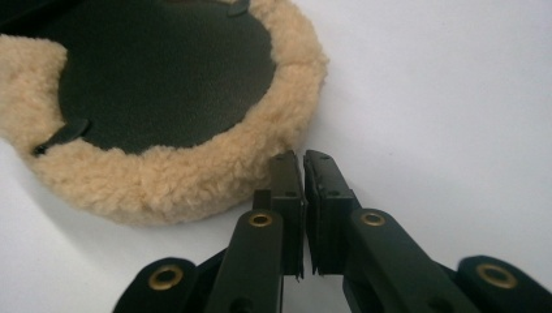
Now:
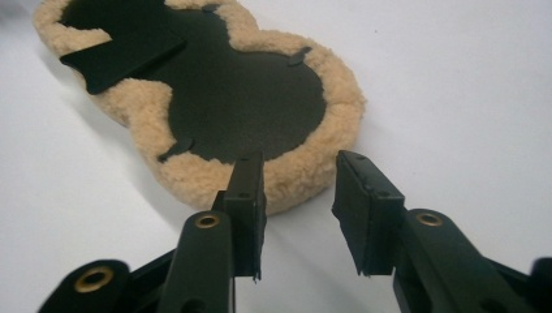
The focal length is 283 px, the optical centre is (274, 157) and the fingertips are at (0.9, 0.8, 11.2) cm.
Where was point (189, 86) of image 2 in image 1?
[91, 47]
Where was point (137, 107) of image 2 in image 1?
[7, 76]
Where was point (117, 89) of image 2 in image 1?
out of view
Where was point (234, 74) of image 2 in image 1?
[156, 30]
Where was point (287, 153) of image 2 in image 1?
[218, 136]
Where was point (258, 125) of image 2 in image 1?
[183, 99]
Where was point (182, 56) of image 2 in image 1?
[86, 6]
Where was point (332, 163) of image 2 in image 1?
[280, 148]
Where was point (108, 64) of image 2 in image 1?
out of view
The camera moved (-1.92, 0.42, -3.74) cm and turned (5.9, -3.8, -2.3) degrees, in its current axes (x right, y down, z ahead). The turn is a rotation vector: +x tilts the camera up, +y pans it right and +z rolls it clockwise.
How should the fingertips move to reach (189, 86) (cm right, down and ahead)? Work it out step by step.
Same point in image 1: (91, 47)
Lens distortion: small
Without the rotation = (91, 47) rotated by (-5.9, 3.8, 2.3) degrees = (126, 77)
Shift in x = 126 - 189 = -63 px
Pixels from centre = 126 - 274 = -148 px
Depth = (focal length * move right - pixels from centre * move ahead) / shift = (283 * (-1.92) - (-148) * (-3.74)) / (-63) = (-543.36 - 553.52) / (-63) = -1096.88 / (-63) = 17.4 cm
Right of the camera = (x - centre x) * depth / focal length = (189 - 274) * 17.4 / 283 = -5.2 cm
Down from the camera = (y - centre y) * depth / focal length = (86 - 157) * 17.4 / 283 = -4.4 cm
From the fingertips = (right, down, depth) - fingertips = (-5.2, -4.4, 17.4) - (0.9, 0.8, 11.2) = (-6.1, -5.2, 6.2) cm
If I closed now, would that point be between the fingertips? no
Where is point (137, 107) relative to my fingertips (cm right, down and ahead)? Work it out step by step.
Same point in image 1: (7, 76)
Lens distortion: small
Without the rotation = (7, 76) rotated by (-5.9, 3.8, 2.3) degrees = (49, 101)
Shift in x = 49 - 137 = -88 px
Pixels from centre = 49 - 274 = -225 px
Depth = (focal length * move right - pixels from centre * move ahead) / shift = (283 * (-1.92) - (-225) * (-3.74)) / (-88) = (-543.36 - 841.5) / (-88) = -1384.86 / (-88) = 15.7 cm
Right of the camera = (x - centre x) * depth / focal length = (137 - 274) * 15.7 / 283 = -7.6 cm
Down from the camera = (y - centre y) * depth / focal length = (107 - 157) * 15.7 / 283 = -2.8 cm
From the fingertips = (right, down, depth) - fingertips = (-7.6, -2.8, 15.7) - (0.9, 0.8, 11.2) = (-8.5, -3.6, 4.5) cm
If I closed now, would that point be between the fingertips? no
